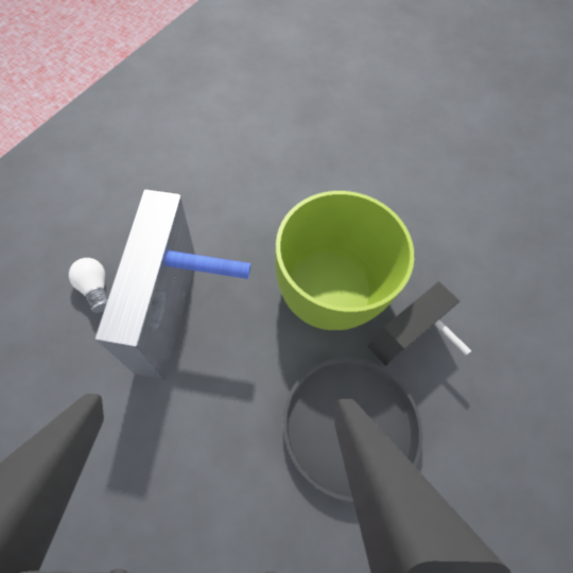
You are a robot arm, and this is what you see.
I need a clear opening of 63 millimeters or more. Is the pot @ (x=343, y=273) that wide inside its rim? Yep.
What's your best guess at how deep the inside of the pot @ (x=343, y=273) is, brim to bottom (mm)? 76 millimeters.
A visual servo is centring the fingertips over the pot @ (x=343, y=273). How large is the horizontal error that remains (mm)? 158 millimeters.
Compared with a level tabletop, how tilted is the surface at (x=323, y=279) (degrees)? 0°.
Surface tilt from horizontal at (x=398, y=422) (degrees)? 0°.
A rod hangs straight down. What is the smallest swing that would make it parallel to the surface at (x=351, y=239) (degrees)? 14°.
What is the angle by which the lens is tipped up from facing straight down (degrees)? 24°.
